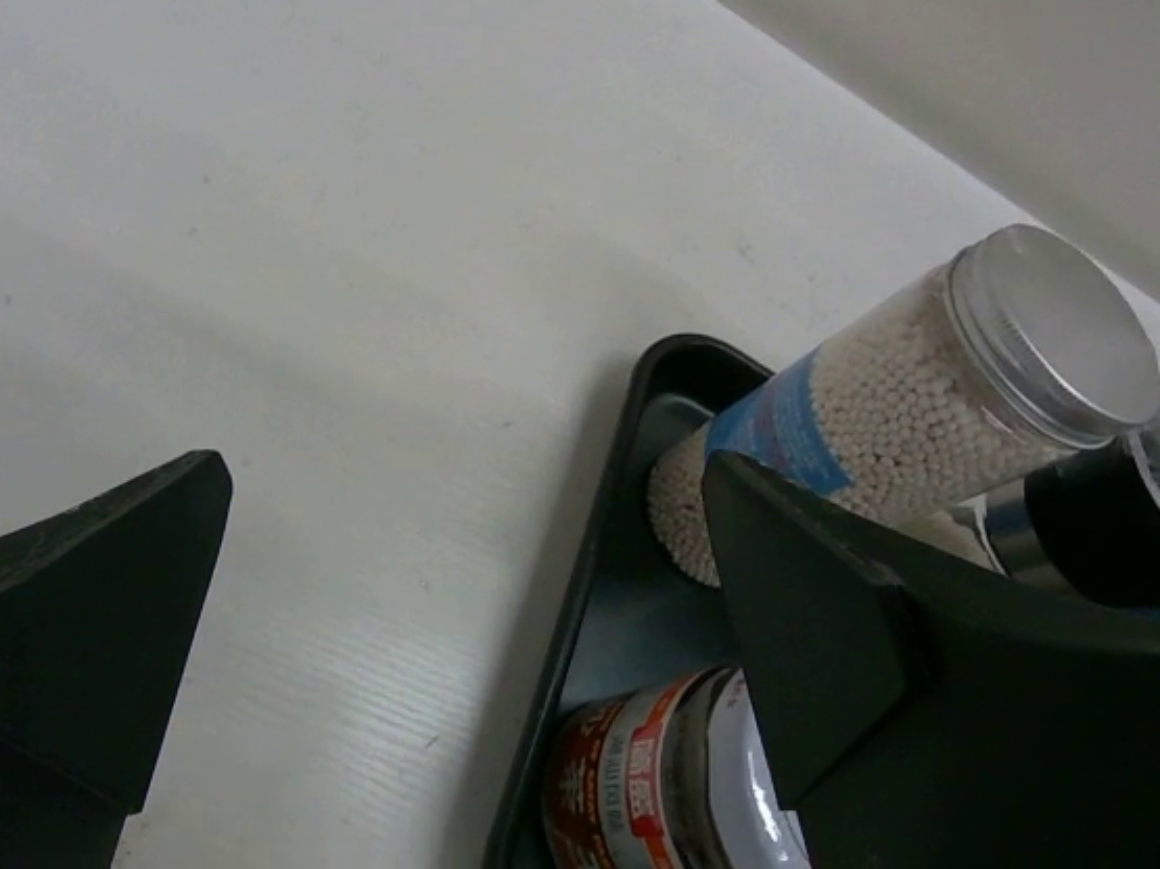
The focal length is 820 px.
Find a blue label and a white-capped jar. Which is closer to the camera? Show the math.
Blue label: pixel (770, 425), depth ~ 25.1 cm
White-capped jar: pixel (1008, 362), depth ~ 18.7 cm
Comparison: 18.7 < 25.1
Closer to the camera: white-capped jar
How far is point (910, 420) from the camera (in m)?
0.21
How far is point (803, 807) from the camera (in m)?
0.10
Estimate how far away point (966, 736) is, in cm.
6.8
